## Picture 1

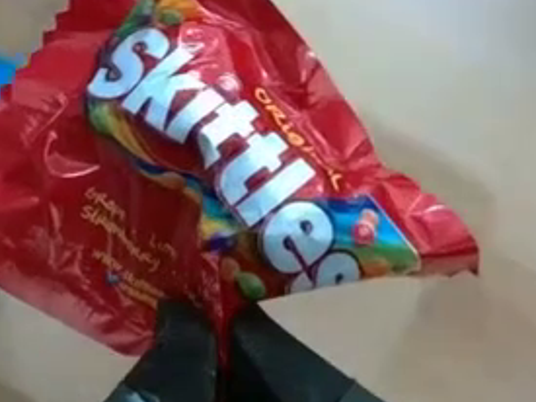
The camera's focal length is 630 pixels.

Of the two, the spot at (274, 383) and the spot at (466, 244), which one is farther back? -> The spot at (466, 244) is the more distant one.
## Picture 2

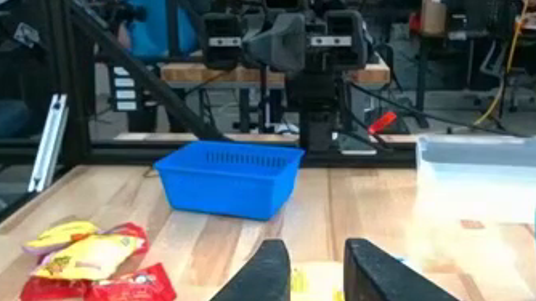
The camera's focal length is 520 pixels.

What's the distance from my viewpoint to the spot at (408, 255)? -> It's roughly 501 mm from the lens.
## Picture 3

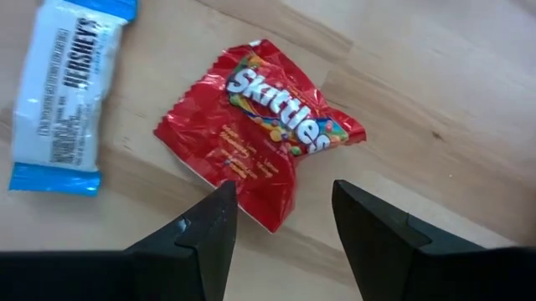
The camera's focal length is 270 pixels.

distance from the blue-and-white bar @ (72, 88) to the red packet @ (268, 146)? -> It comes to 86 mm.
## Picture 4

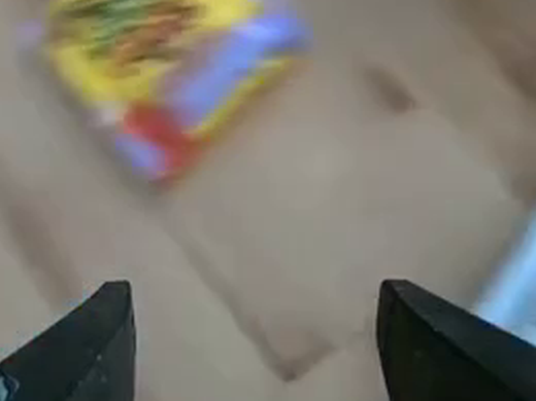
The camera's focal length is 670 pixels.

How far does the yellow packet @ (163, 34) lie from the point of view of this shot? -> Around 216 mm.
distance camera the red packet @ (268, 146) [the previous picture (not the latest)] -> I'd estimate 120 mm.
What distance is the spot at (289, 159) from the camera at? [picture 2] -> 655 mm, roughly.
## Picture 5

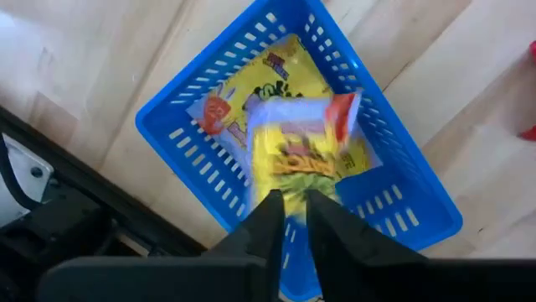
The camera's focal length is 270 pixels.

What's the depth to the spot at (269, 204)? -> Estimated at 89 mm.
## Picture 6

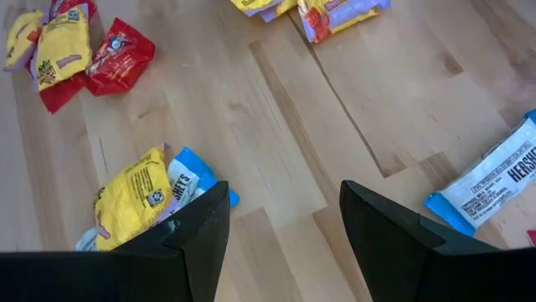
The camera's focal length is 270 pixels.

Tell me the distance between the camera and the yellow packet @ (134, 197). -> It's roughly 199 mm from the lens.
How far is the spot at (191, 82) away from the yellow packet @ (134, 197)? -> My estimate is 112 mm.
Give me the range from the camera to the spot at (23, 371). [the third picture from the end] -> The camera is 70 mm from the spot at (23, 371).
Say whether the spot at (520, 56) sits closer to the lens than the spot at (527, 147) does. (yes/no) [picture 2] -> No
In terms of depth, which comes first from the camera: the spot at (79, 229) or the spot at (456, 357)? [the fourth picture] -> The spot at (456, 357), I think.
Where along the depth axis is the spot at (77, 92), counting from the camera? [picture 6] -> Depth: 280 mm.
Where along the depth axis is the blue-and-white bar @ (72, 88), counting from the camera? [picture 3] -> It's roughly 113 mm from the lens.
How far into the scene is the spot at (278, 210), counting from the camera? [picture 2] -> Looks like 610 mm.
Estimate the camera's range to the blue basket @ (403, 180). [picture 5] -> 184 mm.
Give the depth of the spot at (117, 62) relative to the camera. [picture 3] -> Somewhere near 129 mm.
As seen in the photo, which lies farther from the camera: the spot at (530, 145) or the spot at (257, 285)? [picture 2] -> I'd go with the spot at (530, 145).
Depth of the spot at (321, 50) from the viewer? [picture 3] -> 138 mm, roughly.
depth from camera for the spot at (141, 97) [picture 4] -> That's 214 mm.
